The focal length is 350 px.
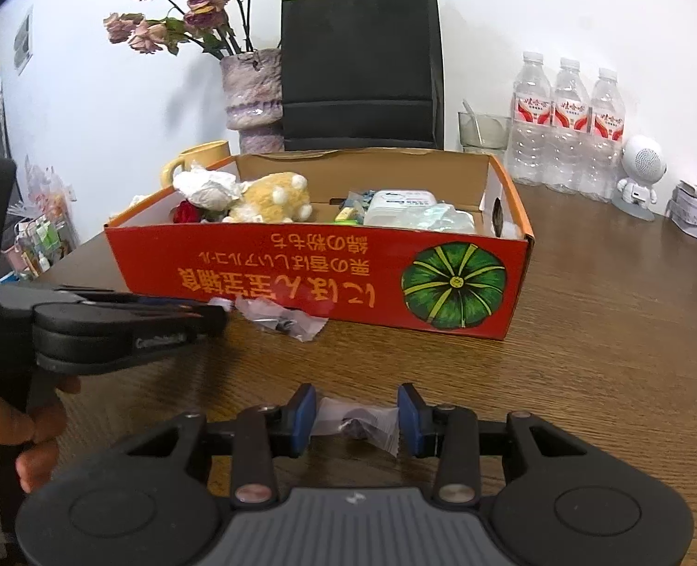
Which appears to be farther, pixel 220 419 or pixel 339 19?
pixel 339 19

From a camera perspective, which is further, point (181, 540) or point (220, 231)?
point (220, 231)

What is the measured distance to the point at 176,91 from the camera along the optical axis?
2.430 feet

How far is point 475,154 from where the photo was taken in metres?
0.353

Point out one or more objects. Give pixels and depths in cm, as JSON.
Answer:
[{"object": "orange cardboard box", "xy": [309, 272], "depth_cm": 21.5}]

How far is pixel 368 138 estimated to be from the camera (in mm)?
512

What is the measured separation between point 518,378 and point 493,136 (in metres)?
0.444

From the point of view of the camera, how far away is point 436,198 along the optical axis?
0.393 meters

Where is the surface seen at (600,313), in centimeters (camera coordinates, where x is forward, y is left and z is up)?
(22.0, -19.9, -2.0)

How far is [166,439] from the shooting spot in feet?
0.238

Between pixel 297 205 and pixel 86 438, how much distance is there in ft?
0.935

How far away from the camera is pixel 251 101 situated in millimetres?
547

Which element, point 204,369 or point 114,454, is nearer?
point 114,454

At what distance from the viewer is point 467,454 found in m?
0.066

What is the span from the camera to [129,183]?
3.279 ft

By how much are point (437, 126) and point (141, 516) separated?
1.794 ft

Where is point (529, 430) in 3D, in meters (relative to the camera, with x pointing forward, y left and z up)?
(0.074, -0.046, -0.037)

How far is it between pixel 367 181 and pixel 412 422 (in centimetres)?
35.0
